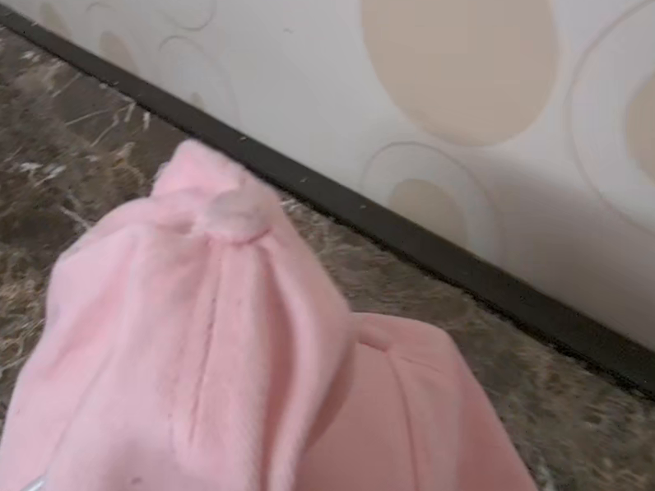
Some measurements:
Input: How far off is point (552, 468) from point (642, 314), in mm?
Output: 93 mm.
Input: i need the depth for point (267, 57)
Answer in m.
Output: 0.379 m.
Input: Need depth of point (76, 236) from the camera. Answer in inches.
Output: 14.7 in.
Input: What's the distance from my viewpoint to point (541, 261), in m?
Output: 0.322 m.
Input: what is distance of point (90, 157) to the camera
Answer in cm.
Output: 42.0 cm.
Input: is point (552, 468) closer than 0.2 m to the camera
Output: No.
